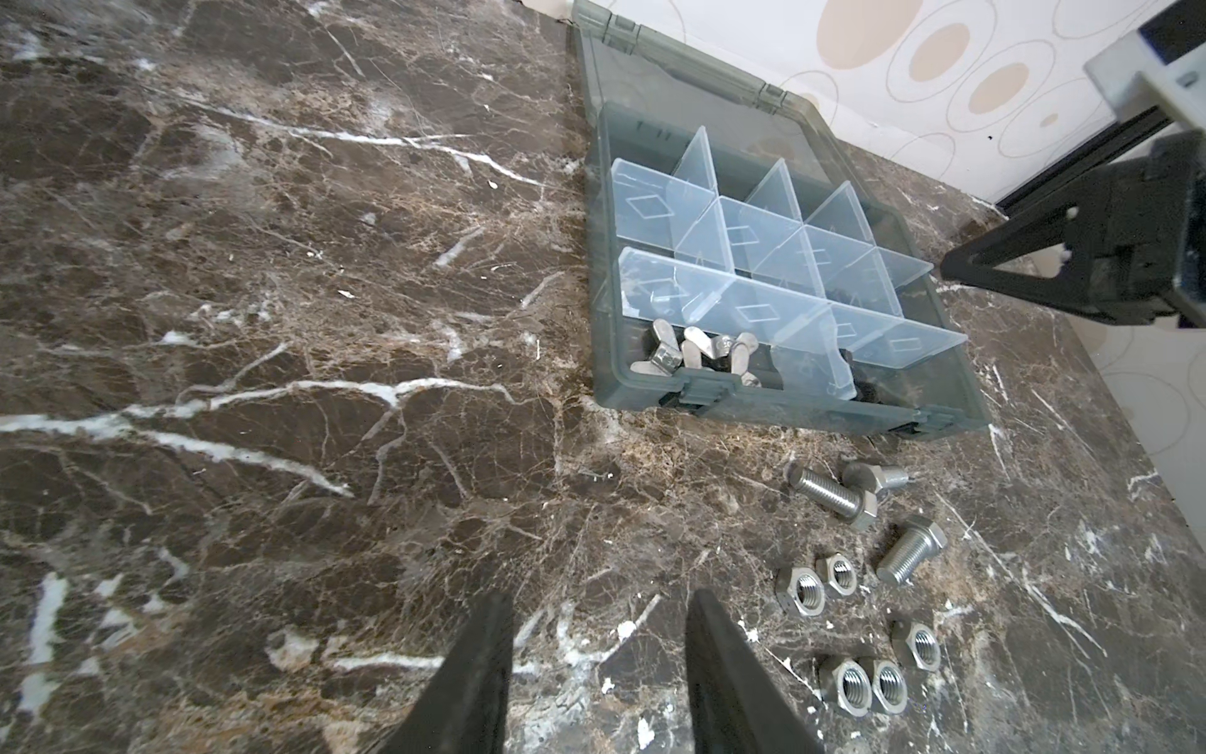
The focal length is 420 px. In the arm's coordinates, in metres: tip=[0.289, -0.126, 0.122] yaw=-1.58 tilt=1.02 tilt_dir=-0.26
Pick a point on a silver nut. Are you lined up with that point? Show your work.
Silver nut: at (798, 582)
Going straight down, the gripper lands at: (504, 618)
Offset right in the image ~ 0.170 m
Offset up in the image ~ 0.017 m
Image right, in the arm's axes = (cos(yaw), sin(yaw)) = (cos(-1.58), sin(-1.58)) = (-0.009, -1.000)
Image up, in the arm's axes = (-sin(yaw), cos(yaw)) = (1.000, -0.009)
Move = offset right * image right + offset up * image up = 0.170 * (-0.009, -1.000) + 0.017 * (1.000, -0.009) = (0.015, -0.170) m
Target = tip + move = (0.289, -0.126) + (0.015, -0.170) = (0.304, -0.296) m
Distance to move = sqrt(0.015**2 + (-0.170)**2) = 0.171 m
Lined up (within 0.02 m)? 0.171 >= 0.02, so no
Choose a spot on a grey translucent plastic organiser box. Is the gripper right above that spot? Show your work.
Grey translucent plastic organiser box: at (785, 257)
Going straight down, the gripper lands at: (504, 618)
Offset right in the image ~ 0.175 m
Offset up in the image ~ 0.217 m
Image right, in the arm's axes = (cos(yaw), sin(yaw)) = (cos(-1.58), sin(-1.58)) = (-0.009, -1.000)
Image up, in the arm's axes = (-sin(yaw), cos(yaw)) = (1.000, -0.009)
Move = offset right * image right + offset up * image up = 0.175 * (-0.009, -1.000) + 0.217 * (1.000, -0.009) = (0.215, -0.177) m
Target = tip + move = (0.289, -0.126) + (0.215, -0.177) = (0.504, -0.303) m
Distance to move = sqrt(0.215**2 + (-0.177)**2) = 0.278 m
Lined up (within 0.02 m)? 0.278 >= 0.02, so no
